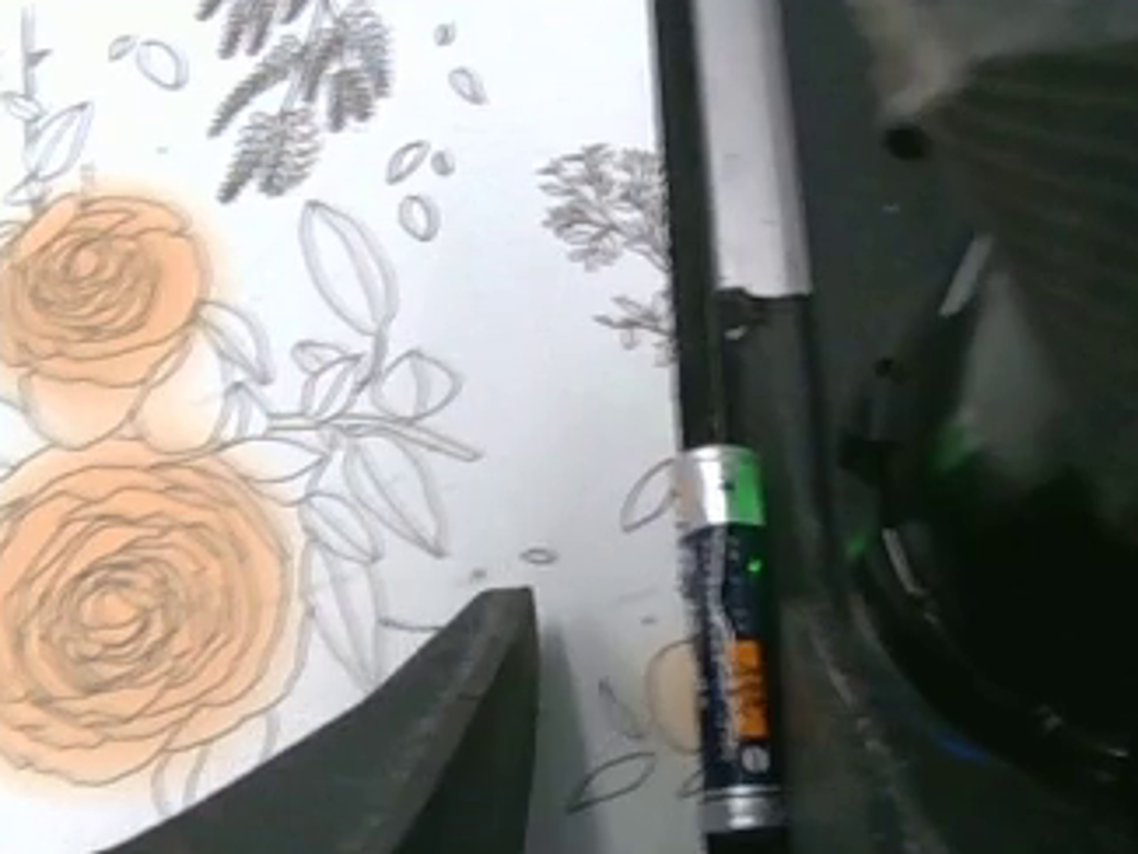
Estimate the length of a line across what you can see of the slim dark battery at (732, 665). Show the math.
Actual size ~ 4.4 cm
Opposite edges: (714, 445), (747, 832)
Apparent size = sqrt((747 - 714)**2 + (832 - 445)**2) = 388 px
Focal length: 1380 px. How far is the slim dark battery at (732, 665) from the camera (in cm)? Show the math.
Distance = focal length * actual size / apparent size = 1380 * 4.4 / 388 = 15.6 cm
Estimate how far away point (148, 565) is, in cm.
15.4
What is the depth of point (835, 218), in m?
0.172
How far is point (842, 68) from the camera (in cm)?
18.1
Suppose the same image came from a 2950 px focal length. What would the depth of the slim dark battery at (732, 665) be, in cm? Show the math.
Distance = focal length * actual size / apparent size = 2950 * 4.4 / 388 = 33.5 cm
